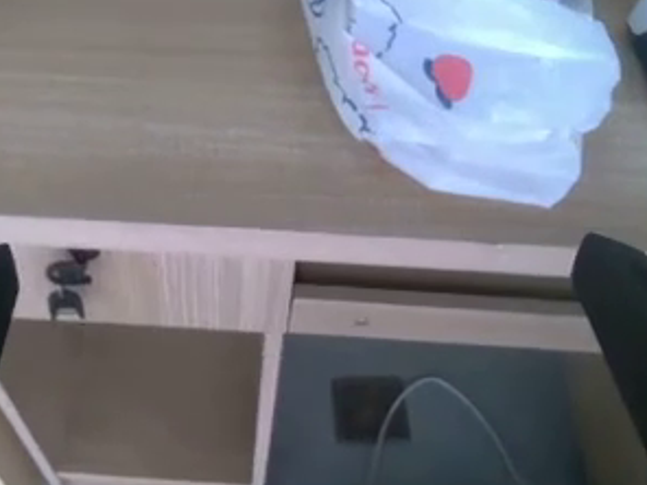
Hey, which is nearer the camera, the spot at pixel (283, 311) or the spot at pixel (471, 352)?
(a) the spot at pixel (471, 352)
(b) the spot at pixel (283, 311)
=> b
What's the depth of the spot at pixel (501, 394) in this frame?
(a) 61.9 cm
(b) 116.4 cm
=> b
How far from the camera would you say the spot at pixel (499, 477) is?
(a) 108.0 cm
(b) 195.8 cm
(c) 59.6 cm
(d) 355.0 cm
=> a
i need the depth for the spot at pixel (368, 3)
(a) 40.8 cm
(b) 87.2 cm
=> a
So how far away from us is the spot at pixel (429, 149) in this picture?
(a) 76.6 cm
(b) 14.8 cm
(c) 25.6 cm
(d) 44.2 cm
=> d
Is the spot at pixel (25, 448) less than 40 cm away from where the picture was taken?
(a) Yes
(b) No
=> b
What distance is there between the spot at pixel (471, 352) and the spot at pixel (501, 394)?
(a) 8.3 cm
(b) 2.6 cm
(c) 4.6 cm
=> a
